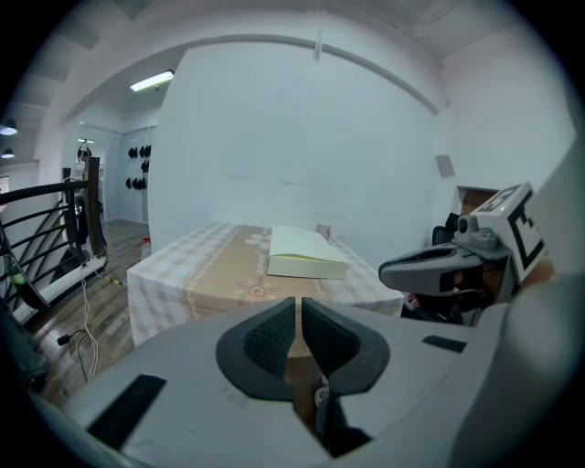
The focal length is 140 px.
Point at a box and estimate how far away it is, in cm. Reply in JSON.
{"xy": [305, 257], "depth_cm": 37.1}
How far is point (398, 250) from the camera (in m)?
1.010
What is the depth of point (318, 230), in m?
0.761
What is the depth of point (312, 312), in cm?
8.9
